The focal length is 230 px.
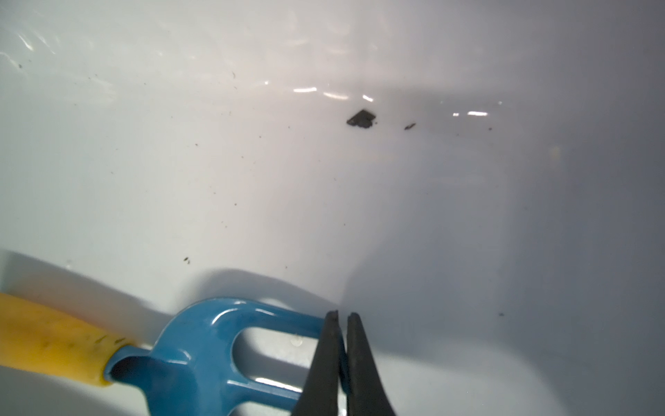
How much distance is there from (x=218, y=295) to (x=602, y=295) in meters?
0.145

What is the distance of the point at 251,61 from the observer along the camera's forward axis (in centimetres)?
9.5

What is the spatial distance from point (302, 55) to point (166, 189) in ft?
0.278

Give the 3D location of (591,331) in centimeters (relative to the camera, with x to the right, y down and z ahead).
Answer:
(9.3, 4.3, 8.2)

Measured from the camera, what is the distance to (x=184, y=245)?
0.108 m

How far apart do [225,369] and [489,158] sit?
0.130m

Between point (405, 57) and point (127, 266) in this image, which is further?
point (127, 266)

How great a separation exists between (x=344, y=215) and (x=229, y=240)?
5.3 cm

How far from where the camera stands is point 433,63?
0.278 ft

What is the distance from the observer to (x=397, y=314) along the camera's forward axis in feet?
0.304

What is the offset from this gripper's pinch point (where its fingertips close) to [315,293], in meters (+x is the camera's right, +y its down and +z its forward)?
(-0.007, -0.015, 0.002)

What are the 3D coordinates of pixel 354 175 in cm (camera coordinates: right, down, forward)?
(1.0, -1.0, 9.8)

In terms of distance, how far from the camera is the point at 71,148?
0.119 metres

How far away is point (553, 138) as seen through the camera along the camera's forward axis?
8.0 cm

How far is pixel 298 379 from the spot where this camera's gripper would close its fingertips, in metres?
0.024

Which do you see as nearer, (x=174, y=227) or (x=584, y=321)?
(x=584, y=321)

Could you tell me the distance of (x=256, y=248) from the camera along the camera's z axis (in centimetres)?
10.3

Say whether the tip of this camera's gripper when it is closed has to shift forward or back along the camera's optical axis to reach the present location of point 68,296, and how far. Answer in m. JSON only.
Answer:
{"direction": "forward", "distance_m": 0.020}

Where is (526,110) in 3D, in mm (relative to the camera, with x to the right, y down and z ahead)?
(68, -30, 81)

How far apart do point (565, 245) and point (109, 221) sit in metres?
0.194

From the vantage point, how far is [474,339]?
0.288 ft

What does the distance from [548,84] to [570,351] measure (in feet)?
0.287

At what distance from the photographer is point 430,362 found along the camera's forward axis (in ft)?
0.299

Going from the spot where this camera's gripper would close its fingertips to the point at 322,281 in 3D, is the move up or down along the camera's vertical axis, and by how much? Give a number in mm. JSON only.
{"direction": "up", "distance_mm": 19}
